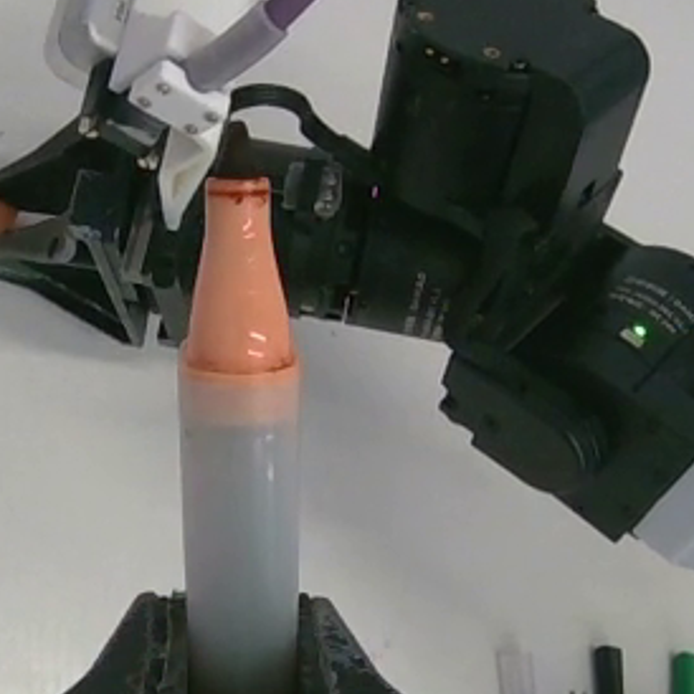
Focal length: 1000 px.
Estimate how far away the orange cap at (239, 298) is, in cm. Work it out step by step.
Physical size ~ 2.1 cm
Edges: (239, 181), (239, 373)
Apparent size = 373 - 181 = 192 px
Distance from the camera = focal length * physical size / apparent size = 1000 * 2.1 / 192 = 10.9 cm
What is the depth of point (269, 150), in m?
0.332
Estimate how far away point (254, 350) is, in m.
0.109
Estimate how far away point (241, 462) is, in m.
0.112
